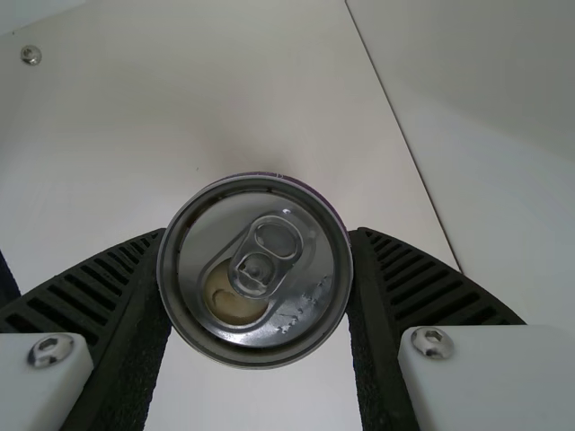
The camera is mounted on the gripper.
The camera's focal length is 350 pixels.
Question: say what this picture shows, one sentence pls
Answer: A drink can seen from above sits between two black ribbed gripper fingers, with a plain pale surface behind it.

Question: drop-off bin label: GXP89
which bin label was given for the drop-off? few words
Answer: Bin label GXP89

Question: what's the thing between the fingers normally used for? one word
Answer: Drinking

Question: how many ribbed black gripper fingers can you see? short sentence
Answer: There are two ribbed black fingers.

Question: Given pixel x=82, y=273 and the screw @ x=31, y=55, return the one farther from the camera. Answer in a sentence.
Answer: I think the screw @ x=31, y=55.

Question: Tell me how far into the scene the can @ x=302, y=302 sits, measured from the camera. [centimeters] Round it. Tell me briefly.
Answer: 10 cm or so.

Question: How far away does pixel x=207, y=282 sit from the point where this was shot? [centimeters] Round it. Tell me briefly.
Answer: 10 cm.

